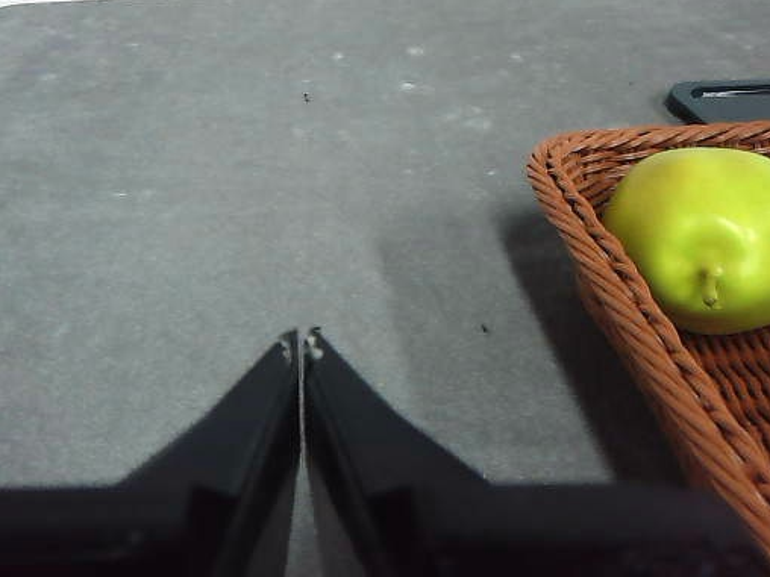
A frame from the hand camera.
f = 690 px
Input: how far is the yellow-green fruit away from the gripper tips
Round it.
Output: 17 centimetres
